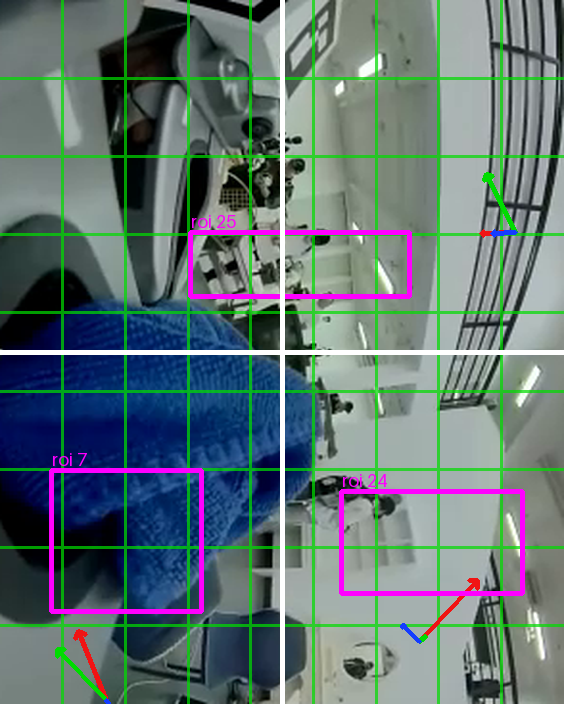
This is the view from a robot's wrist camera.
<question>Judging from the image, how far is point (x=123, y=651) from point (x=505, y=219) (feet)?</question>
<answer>13.4 feet</answer>
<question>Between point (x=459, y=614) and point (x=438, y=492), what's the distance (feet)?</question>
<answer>4.9 feet</answer>
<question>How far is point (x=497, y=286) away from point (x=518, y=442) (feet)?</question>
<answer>12.5 feet</answer>
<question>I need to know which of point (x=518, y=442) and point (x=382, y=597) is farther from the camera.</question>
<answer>point (x=518, y=442)</answer>
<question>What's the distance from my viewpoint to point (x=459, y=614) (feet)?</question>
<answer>6.5 feet</answer>
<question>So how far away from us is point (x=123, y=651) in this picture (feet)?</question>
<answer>1.2 feet</answer>
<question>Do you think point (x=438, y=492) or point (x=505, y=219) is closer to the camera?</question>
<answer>point (x=505, y=219)</answer>
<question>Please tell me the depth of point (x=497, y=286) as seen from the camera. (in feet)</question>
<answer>9.9 feet</answer>
